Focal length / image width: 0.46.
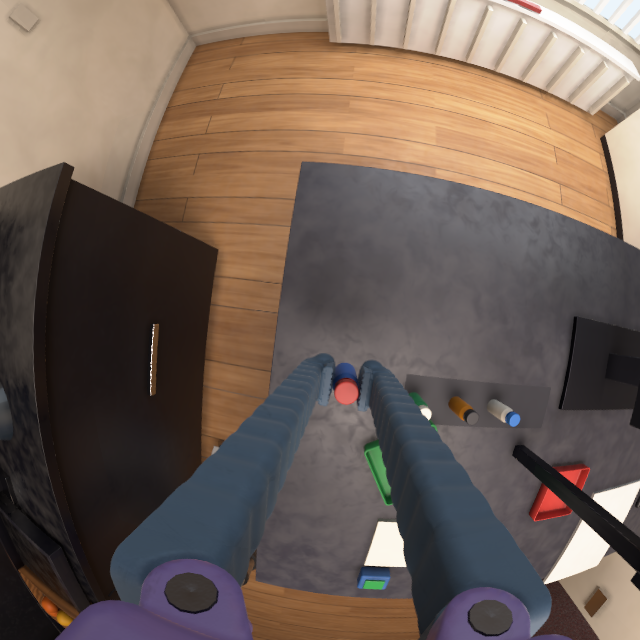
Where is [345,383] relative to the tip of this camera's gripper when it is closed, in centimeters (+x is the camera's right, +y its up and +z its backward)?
(-0.4, 0.6, 3.9)

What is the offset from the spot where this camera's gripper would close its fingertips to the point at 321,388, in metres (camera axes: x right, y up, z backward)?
(-0.025, 0.000, 0.031)

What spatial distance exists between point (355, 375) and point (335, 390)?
0.040m

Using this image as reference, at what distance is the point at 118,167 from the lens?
116.6 centimetres

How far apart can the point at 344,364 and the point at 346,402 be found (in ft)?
0.245

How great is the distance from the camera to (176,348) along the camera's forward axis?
103.2 centimetres

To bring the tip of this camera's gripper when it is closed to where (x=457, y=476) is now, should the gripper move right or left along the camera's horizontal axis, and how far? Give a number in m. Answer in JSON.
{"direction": "right", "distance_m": 0.024}

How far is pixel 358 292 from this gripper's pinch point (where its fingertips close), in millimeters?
223

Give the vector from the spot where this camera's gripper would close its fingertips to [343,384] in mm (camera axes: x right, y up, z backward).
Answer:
(-5, 5, 39)

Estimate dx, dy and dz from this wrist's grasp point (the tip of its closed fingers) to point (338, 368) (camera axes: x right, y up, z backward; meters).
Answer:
(-0.006, 0.010, -0.020)

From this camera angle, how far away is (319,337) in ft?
1.621

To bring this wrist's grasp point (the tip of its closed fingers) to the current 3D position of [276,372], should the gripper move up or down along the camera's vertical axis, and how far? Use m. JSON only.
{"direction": "down", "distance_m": 0.029}

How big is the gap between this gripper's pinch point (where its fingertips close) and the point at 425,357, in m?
0.237

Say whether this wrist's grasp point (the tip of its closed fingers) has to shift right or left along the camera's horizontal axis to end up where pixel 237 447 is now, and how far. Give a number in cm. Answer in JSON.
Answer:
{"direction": "left", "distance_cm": 5.6}

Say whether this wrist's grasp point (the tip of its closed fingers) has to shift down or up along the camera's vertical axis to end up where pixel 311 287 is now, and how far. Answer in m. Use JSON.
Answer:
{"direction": "up", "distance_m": 0.117}

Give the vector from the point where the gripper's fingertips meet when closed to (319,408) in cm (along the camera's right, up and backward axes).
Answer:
(-2.7, -9.1, -20.1)

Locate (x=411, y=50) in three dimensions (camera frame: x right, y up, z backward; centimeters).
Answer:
(54.3, 160.0, -117.9)

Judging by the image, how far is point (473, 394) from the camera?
1.539 ft

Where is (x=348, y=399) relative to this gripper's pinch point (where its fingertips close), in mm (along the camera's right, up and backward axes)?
(-1, -9, 39)

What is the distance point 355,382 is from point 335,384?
0.061 ft
